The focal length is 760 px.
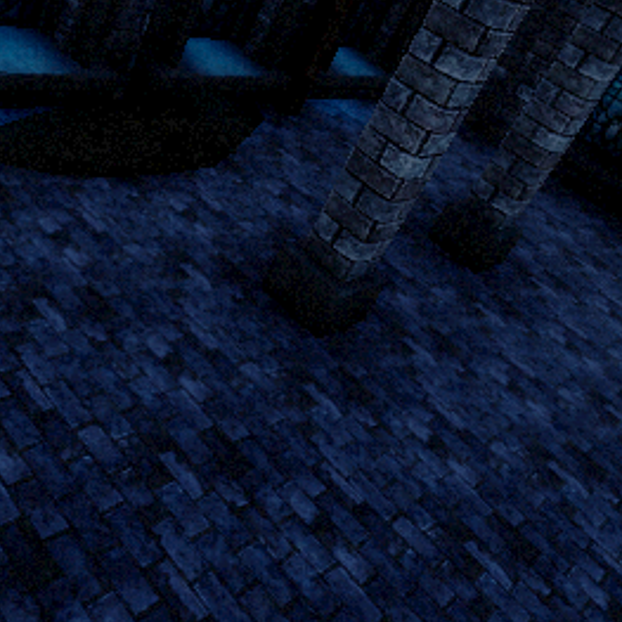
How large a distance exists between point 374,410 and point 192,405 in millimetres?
1559

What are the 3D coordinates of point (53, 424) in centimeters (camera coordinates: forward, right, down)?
(450, -158, 67)

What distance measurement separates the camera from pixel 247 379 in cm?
566

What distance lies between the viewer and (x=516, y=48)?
1284cm

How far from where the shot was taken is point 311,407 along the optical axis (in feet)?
18.9

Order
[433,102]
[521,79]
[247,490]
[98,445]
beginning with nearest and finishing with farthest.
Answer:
[98,445]
[247,490]
[433,102]
[521,79]

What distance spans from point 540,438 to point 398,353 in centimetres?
132

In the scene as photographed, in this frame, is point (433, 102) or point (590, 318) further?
point (590, 318)

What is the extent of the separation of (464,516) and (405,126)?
9.08 feet

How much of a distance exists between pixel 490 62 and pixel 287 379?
275 centimetres

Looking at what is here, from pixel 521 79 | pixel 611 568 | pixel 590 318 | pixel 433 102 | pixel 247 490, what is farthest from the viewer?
pixel 521 79

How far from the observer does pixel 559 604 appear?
17.8 ft

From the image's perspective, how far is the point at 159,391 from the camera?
16.9ft

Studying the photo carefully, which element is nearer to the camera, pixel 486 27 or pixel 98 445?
pixel 98 445

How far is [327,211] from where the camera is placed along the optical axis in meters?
6.19

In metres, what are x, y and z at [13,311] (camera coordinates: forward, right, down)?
(5.04, -2.09, -0.01)

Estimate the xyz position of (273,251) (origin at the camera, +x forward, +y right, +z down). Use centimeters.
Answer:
(726, -40, -59)

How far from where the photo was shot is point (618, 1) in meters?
7.43

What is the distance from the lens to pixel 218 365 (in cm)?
563

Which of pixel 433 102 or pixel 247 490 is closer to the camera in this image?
pixel 247 490

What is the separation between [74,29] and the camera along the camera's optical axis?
23.0ft

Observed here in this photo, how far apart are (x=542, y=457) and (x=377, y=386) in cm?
146

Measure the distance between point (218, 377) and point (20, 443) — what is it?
1619mm
